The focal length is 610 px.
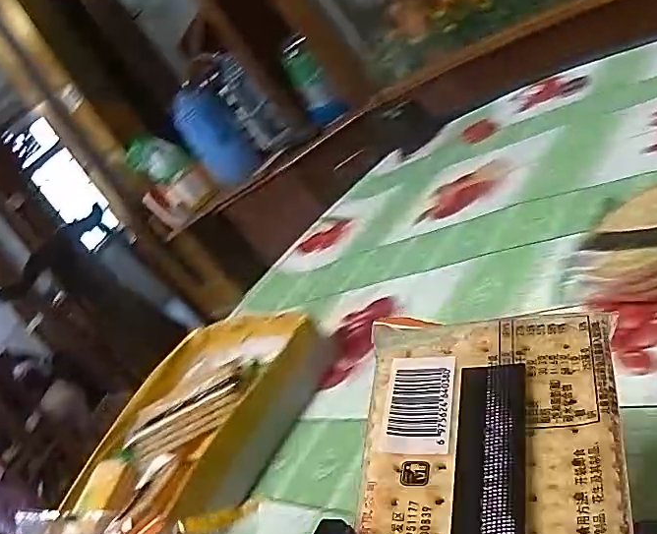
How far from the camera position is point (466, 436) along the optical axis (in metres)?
0.120

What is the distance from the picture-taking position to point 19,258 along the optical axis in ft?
14.822

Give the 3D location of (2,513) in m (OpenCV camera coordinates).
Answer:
(-1.966, 1.254, 2.923)

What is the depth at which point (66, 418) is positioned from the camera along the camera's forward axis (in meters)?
3.234

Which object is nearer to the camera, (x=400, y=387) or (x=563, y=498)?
(x=563, y=498)

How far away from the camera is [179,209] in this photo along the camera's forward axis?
2.226 metres

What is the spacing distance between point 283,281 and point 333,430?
0.306m

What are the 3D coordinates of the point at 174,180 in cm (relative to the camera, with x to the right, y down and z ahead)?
(-57.6, -32.8, 218.5)

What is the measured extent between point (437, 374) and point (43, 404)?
11.445 ft

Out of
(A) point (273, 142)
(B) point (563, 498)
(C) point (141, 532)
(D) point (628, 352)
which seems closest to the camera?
(B) point (563, 498)

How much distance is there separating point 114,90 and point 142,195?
44.9 centimetres

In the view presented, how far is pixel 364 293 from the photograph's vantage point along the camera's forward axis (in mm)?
468

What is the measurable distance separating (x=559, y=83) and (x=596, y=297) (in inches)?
16.83

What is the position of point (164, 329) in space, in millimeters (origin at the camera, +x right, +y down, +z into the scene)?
(-359, 123, 1282)

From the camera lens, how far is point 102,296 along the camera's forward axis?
48.09 inches

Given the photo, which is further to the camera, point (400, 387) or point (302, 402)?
point (302, 402)

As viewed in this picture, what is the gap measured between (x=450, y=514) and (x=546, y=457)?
2.2 cm

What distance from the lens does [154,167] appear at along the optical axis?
2.200 metres

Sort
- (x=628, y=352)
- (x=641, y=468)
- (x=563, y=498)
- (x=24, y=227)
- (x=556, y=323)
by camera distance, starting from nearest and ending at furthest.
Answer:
(x=563, y=498), (x=556, y=323), (x=641, y=468), (x=628, y=352), (x=24, y=227)

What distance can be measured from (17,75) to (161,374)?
7.961 ft

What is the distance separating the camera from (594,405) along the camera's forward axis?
11.5 centimetres

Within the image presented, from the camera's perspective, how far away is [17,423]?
2.918m

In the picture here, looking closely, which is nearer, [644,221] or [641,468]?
[641,468]
